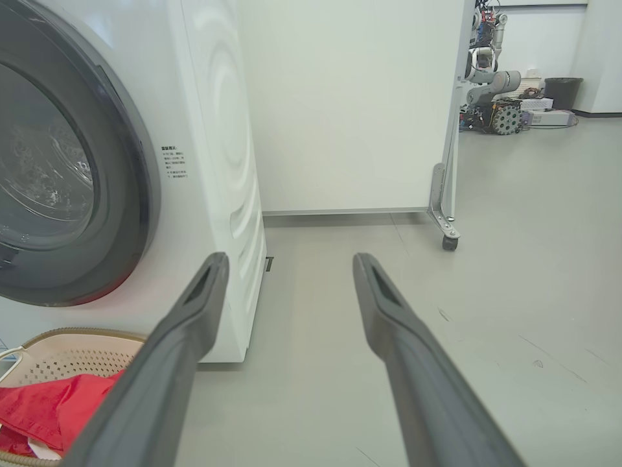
Distance of the white wheeled partition at (356,104) from camera < 190 centimetres? yes
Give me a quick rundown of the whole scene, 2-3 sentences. A white front-load washer with a dark round door is on the left, with a basket holding red fabric in front of it. A white panel on a wheeled stand is in the middle, and a wheeled robot with an arm sits in the back right next to a dark bin. The gripper's two grey fingers are open over a light grey-green floor.
How far off is the surface at (342,386) from whoever took this picture? 62.4 centimetres
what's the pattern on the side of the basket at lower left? rows of small holes
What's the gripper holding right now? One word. Nothing
